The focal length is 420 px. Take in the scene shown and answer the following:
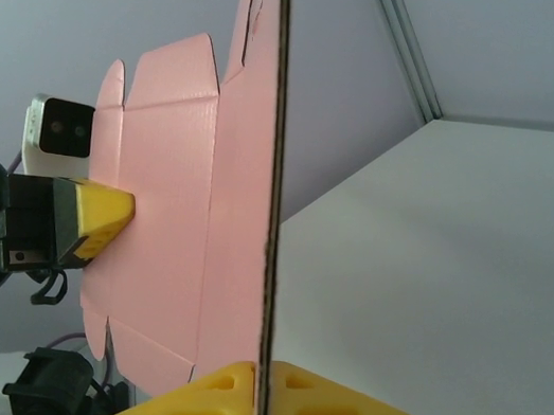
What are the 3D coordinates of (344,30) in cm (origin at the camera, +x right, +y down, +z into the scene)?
(12.3, -32.4, 77.3)

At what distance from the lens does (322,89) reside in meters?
0.79

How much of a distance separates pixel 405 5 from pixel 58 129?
0.68m

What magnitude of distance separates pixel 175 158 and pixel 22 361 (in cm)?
38.2

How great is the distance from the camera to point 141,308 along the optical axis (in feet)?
0.85

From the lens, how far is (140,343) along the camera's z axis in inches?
10.18

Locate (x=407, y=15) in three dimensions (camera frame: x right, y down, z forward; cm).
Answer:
(23.7, -35.1, 77.7)

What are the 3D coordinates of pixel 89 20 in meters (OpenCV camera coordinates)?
(-0.283, -0.282, 0.615)

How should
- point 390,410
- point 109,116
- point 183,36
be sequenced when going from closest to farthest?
point 390,410 < point 109,116 < point 183,36

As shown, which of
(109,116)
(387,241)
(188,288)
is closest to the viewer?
(188,288)

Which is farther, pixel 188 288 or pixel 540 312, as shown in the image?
pixel 540 312

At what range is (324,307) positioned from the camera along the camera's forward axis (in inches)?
21.15

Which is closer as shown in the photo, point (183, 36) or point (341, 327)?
point (341, 327)

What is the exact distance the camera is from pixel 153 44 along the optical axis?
655 mm

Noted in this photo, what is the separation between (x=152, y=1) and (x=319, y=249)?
0.47 metres

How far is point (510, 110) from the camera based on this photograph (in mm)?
714

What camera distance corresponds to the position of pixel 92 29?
62.0cm

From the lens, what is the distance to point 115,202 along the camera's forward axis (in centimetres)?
26.5

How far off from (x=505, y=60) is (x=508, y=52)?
0.057ft

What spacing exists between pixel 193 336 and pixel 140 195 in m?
0.10

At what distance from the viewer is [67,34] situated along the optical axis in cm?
61.0

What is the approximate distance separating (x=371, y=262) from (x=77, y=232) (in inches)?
15.92

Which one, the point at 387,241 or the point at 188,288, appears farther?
the point at 387,241
